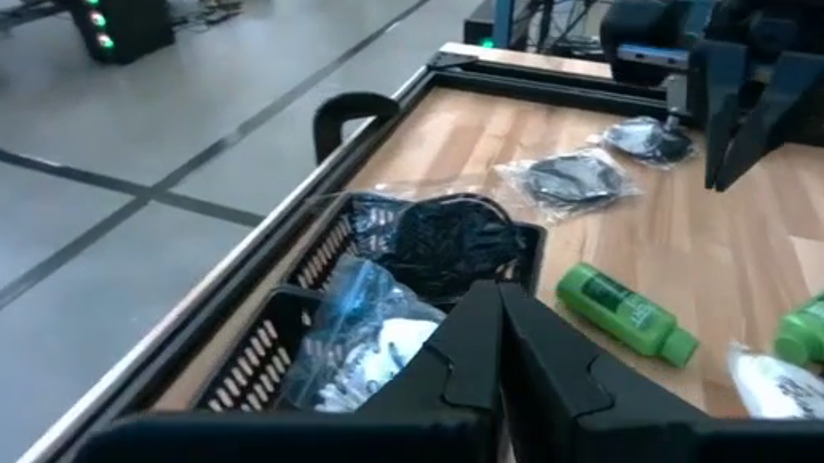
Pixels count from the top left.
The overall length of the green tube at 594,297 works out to 99 mm.
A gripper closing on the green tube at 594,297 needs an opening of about 34 mm.
